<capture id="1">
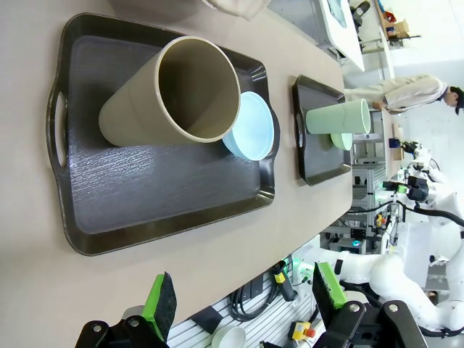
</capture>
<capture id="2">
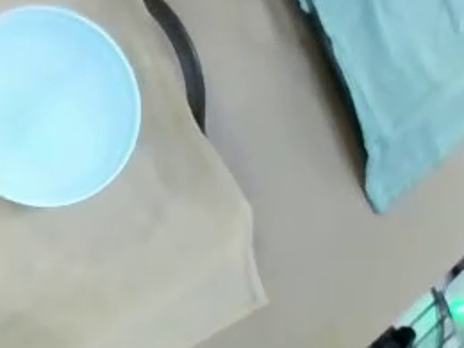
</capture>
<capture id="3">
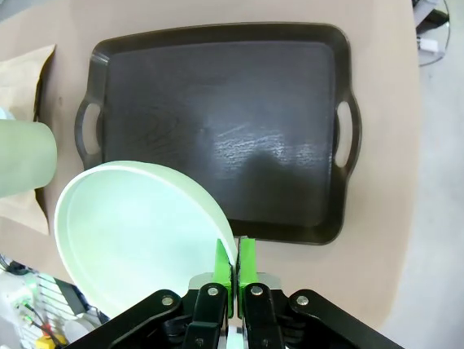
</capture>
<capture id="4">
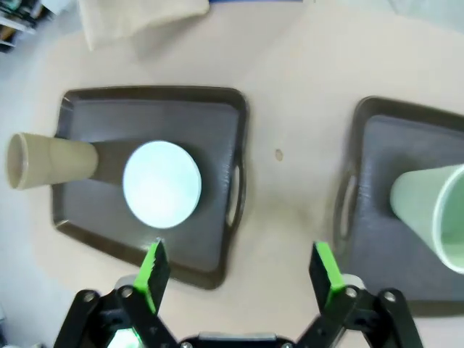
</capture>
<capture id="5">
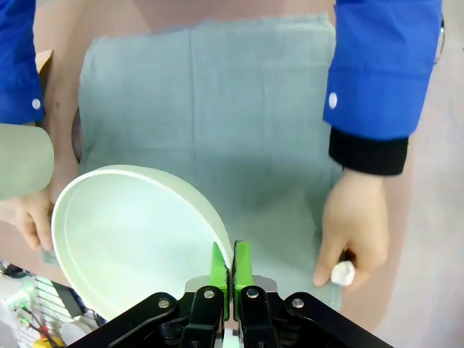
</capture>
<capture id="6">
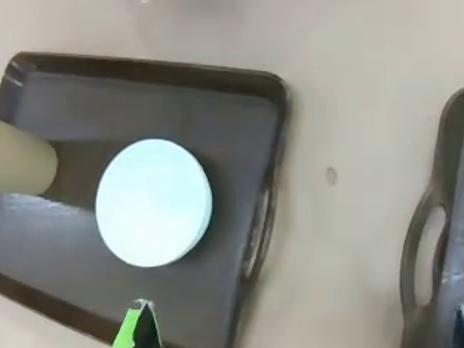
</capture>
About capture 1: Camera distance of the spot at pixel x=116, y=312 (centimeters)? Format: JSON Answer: {"estimate_cm": 30.0}
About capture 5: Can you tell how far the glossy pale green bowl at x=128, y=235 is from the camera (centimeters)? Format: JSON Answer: {"estimate_cm": 16.4}
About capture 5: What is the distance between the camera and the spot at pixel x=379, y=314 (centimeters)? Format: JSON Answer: {"estimate_cm": 37.8}
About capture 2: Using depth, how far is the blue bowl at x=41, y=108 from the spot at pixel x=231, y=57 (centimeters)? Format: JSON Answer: {"estimate_cm": 18.3}
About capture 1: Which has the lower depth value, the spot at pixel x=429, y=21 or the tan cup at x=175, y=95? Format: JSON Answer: {"estimate": "tan cup at x=175, y=95"}
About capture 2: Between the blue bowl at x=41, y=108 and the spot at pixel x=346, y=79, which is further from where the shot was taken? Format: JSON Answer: {"estimate": "spot at pixel x=346, y=79"}
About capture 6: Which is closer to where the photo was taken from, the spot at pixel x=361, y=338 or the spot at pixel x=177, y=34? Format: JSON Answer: {"estimate": "spot at pixel x=361, y=338"}
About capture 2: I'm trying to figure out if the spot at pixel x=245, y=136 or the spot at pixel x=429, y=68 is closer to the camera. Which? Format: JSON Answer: {"estimate": "spot at pixel x=245, y=136"}
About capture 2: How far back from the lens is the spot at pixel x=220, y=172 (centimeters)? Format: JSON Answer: {"estimate_cm": 44.0}
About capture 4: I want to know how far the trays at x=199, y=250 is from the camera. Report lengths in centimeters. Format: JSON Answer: {"estimate_cm": 38.6}
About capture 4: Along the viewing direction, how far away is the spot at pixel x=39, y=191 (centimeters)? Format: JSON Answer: {"estimate_cm": 50.5}
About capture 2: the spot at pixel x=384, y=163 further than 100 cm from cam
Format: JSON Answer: {"estimate": false}
